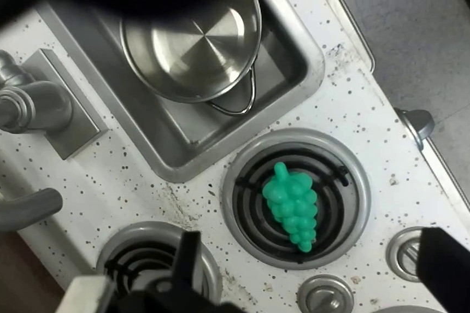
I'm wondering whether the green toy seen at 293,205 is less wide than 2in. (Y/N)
Y
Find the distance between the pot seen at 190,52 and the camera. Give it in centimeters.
38.1cm
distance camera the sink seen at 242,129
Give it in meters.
0.373m
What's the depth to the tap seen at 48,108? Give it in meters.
0.343m
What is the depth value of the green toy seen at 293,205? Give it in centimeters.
33.1cm
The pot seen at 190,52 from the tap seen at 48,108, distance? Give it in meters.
0.137m
